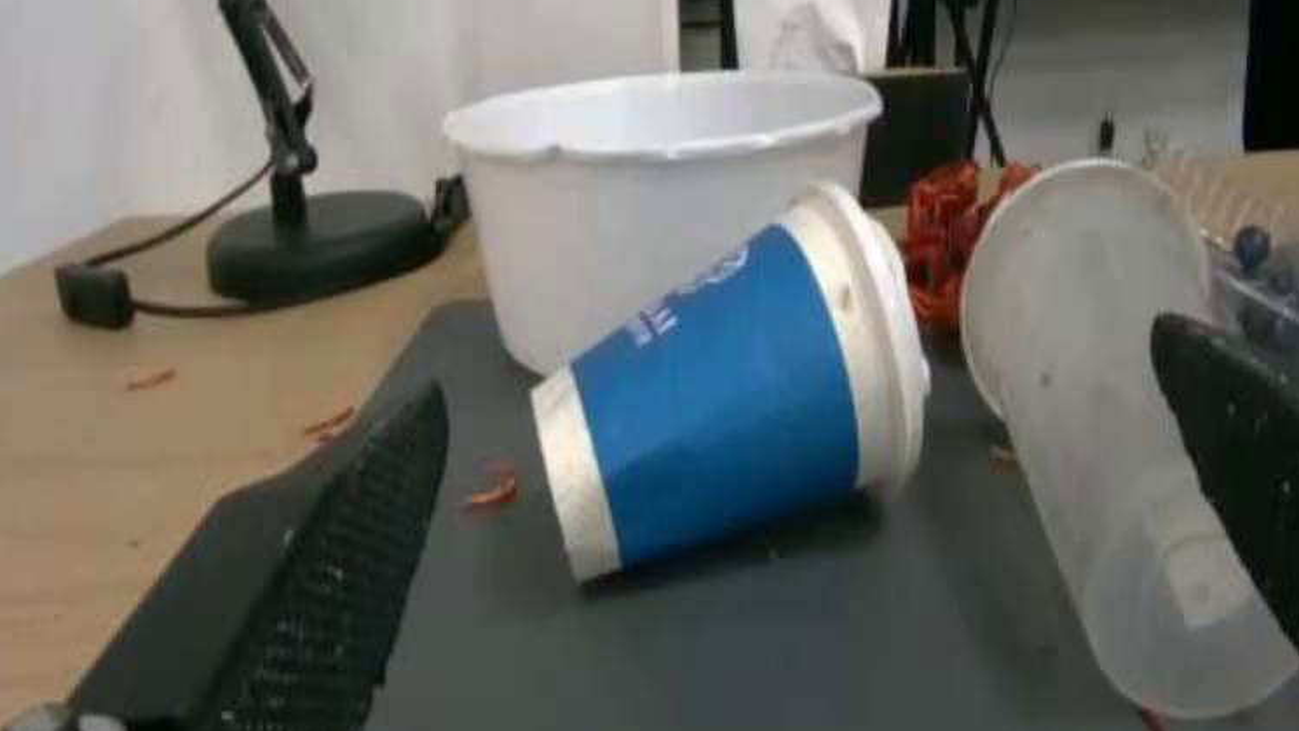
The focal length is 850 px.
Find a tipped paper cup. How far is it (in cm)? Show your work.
Pixel: (733, 400)
Edges: (537, 434), (916, 322)
Span in the image = √((916 − 537)² + (434 − 322)²) = 395 px
Real span ≈ 12.3 cm
Depth = focal length × real span / span in the image = 850 × 12.3 / 395 = 26.5 cm
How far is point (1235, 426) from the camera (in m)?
0.101
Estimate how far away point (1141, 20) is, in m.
2.751
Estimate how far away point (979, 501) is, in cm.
31.2
